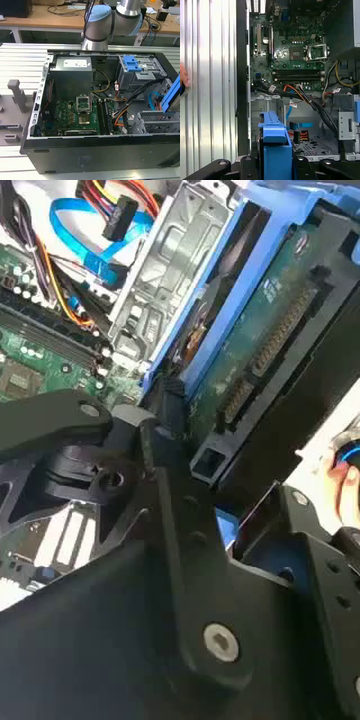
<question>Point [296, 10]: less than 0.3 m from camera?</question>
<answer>no</answer>
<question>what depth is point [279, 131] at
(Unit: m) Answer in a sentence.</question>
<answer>The z-distance from the camera to point [279, 131] is 0.120 m.</answer>
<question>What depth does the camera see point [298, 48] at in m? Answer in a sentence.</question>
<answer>Relative to the camera, point [298, 48] sits at a depth of 0.474 m.</answer>
